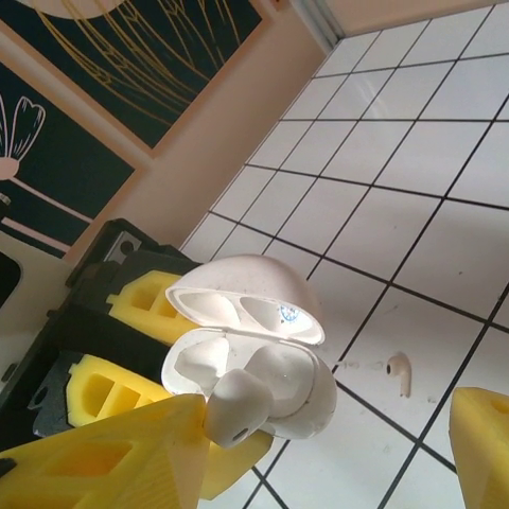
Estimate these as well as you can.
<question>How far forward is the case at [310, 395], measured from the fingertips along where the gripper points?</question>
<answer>Something like 0.3 inches.</answer>
